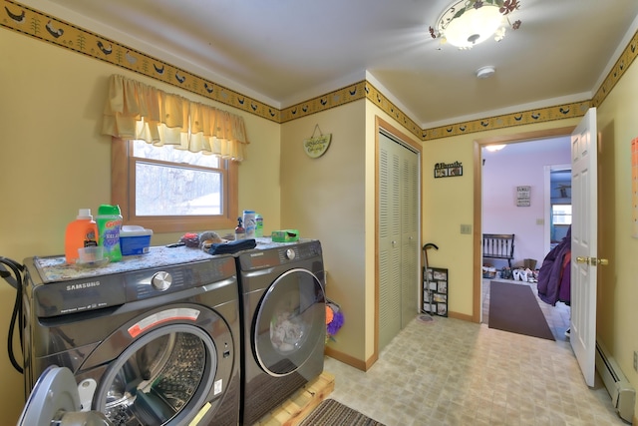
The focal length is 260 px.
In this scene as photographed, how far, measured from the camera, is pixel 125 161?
1648 millimetres

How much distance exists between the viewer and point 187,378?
1117mm

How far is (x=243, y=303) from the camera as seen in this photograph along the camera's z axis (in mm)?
1236

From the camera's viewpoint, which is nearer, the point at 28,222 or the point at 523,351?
the point at 28,222

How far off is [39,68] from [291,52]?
1.42 m

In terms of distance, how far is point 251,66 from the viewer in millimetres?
2014

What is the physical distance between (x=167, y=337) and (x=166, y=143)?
129 centimetres

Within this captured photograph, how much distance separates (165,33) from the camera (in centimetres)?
164

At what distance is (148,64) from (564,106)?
3582 mm

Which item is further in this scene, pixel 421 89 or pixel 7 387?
pixel 421 89

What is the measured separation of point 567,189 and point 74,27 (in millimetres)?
7730

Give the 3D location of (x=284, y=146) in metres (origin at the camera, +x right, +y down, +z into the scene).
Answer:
(-0.35, -0.68, 2.63)

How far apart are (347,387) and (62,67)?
2.66m

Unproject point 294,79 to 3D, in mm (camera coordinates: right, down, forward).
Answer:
(-209, -1144, 2219)

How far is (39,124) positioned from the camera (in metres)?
1.37

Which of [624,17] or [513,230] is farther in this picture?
[513,230]

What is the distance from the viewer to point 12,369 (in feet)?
4.26

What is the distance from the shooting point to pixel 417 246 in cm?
315

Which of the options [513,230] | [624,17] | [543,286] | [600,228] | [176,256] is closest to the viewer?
[176,256]

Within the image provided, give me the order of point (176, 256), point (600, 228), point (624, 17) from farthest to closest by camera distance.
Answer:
point (600, 228)
point (624, 17)
point (176, 256)

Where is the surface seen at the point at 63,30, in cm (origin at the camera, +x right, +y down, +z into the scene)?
(-141, -101, 143)

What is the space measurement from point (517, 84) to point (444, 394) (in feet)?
8.36

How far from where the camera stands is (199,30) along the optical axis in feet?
5.26
